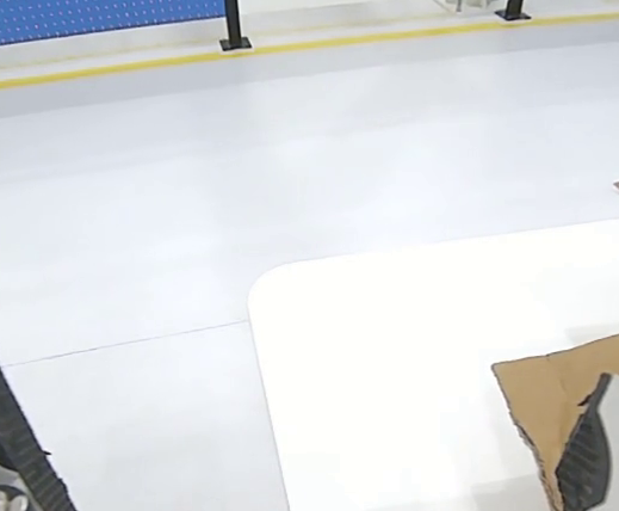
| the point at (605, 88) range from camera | 2.45 m |
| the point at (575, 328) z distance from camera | 0.44 m |
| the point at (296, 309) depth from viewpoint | 0.46 m |
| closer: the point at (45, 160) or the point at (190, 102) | the point at (45, 160) |
